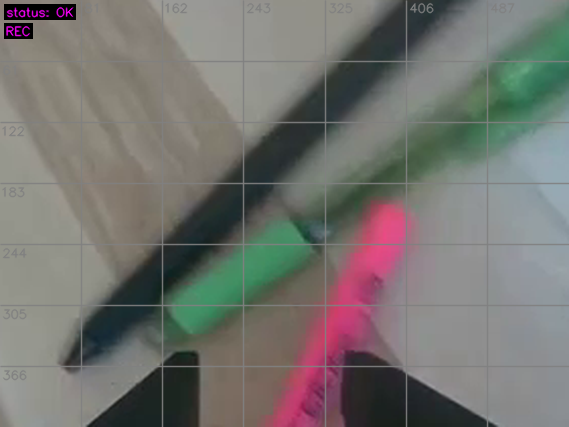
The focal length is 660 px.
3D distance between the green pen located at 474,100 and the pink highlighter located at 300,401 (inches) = 2.9
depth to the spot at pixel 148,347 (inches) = 6.1
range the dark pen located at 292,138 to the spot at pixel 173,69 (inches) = 1.5
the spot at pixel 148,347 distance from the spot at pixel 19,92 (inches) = 3.1
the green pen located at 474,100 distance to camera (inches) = 5.7
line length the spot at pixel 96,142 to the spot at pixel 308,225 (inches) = 2.4
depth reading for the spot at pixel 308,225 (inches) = 5.9
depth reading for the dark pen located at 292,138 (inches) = 6.1
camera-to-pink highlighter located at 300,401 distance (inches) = 5.4
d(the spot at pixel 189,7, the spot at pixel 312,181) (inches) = 2.2
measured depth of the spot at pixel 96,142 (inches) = 6.6
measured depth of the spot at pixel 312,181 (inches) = 6.1
